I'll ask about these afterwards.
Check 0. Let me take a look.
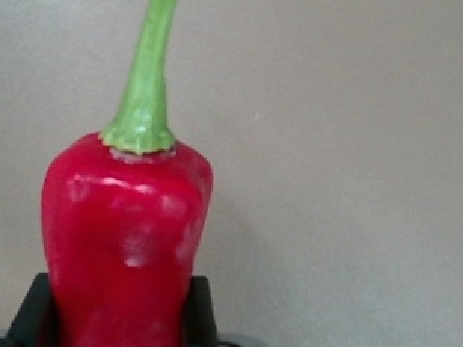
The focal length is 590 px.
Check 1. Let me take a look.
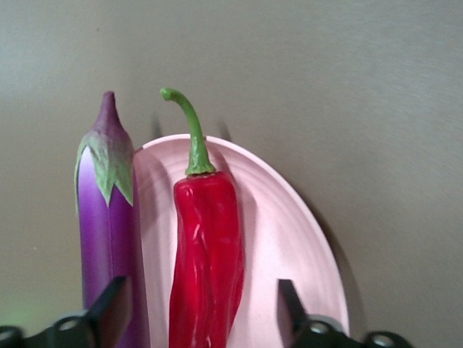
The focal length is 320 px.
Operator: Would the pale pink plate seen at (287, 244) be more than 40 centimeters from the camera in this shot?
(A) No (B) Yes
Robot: (A) No
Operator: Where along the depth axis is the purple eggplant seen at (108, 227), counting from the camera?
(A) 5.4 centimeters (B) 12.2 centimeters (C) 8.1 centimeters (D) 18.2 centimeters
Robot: (D) 18.2 centimeters
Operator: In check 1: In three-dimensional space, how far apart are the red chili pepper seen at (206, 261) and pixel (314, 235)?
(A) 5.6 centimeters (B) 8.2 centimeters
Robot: (A) 5.6 centimeters
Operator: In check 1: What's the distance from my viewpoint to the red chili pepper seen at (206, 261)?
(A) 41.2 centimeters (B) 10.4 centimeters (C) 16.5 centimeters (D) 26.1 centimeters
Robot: (C) 16.5 centimeters
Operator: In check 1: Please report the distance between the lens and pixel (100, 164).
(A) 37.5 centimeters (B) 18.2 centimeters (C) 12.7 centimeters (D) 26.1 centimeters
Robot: (B) 18.2 centimeters
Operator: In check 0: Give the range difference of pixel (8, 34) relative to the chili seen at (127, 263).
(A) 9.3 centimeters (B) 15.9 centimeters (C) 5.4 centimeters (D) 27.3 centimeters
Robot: (B) 15.9 centimeters
